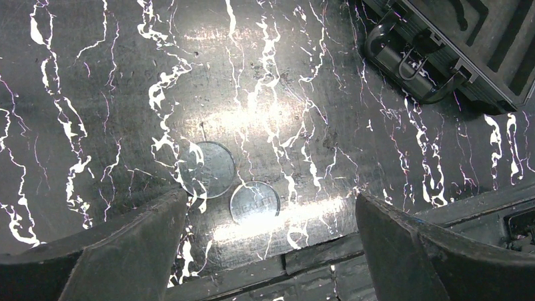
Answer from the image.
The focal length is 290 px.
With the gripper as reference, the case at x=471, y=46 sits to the right.
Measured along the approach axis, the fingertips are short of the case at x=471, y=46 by 0.270 meters.
